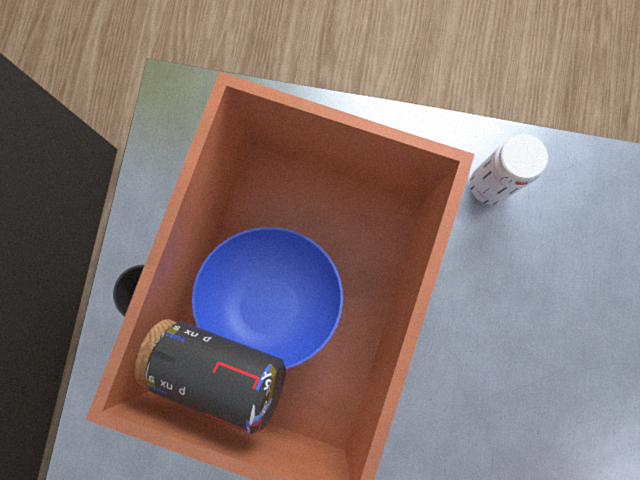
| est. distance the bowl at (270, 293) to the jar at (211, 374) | 18.6 cm |
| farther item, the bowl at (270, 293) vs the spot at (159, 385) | the bowl at (270, 293) |
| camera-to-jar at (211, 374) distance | 56.8 cm |
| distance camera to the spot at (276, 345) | 70.5 cm |
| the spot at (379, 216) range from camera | 81.5 cm |
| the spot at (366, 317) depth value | 79.5 cm |
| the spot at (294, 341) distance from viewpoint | 70.5 cm |
